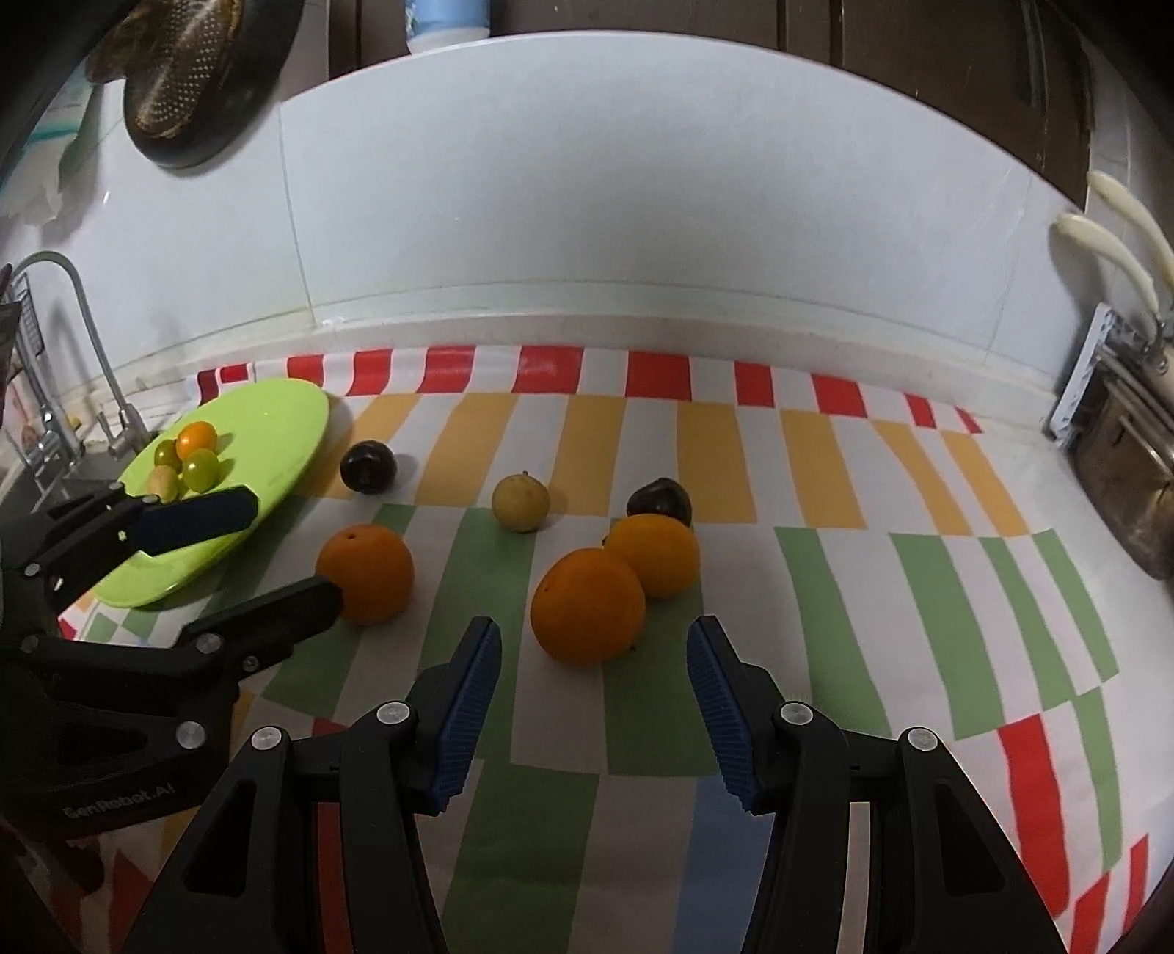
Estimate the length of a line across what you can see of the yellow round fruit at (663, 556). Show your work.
Actual size ≈ 3.4 cm
Edge pixels: (628, 516), (690, 587)
Apparent size = √((690 - 628)² + (587 - 516)²) = 94 px
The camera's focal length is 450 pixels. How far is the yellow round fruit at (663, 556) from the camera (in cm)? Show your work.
Depth = focal length · actual size / apparent size = 450 · 3.4 / 94 = 16.3 cm
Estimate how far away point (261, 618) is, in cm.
9.3
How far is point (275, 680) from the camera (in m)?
0.14
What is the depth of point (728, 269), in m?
0.27
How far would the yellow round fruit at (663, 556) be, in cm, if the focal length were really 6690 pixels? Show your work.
Depth = focal length · actual size / apparent size = 6690 · 3.4 / 94 = 242.0 cm
